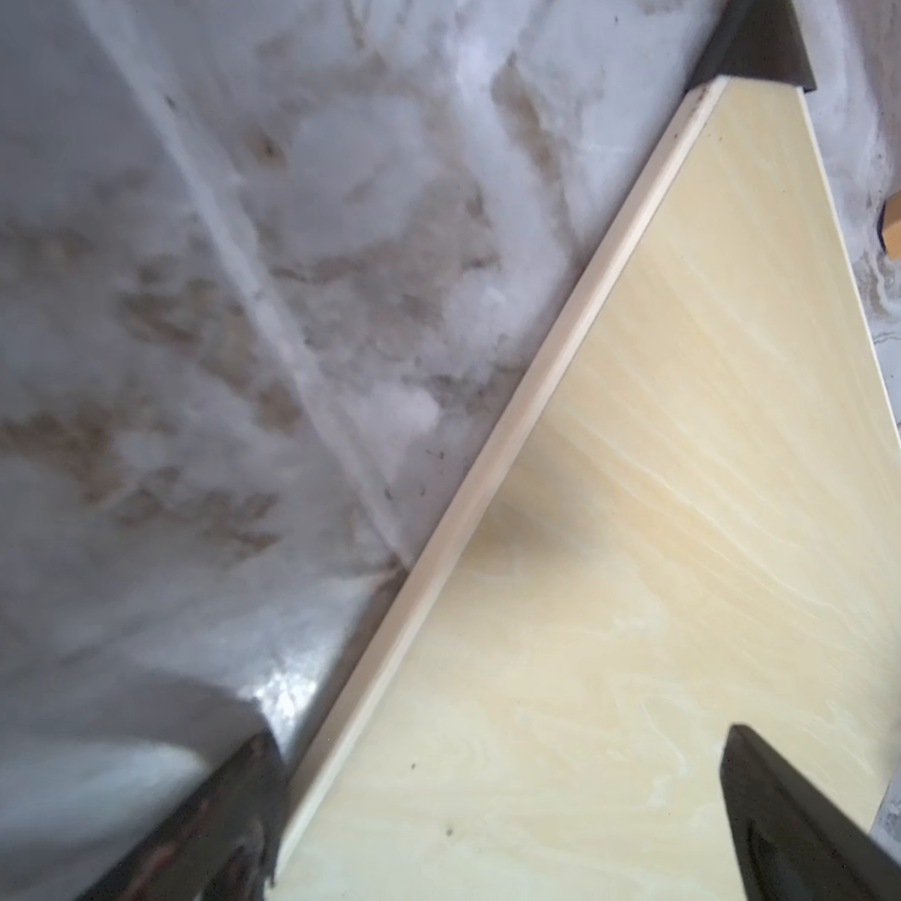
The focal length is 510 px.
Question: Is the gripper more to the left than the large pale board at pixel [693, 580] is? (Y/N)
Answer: Y

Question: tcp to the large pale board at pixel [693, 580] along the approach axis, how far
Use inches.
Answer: 3 in or so.

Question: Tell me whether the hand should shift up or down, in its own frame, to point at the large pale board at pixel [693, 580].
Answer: It's down in the gripper's frame.

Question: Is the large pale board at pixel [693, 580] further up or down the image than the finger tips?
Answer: In the image, the large pale board at pixel [693, 580] appears further up.

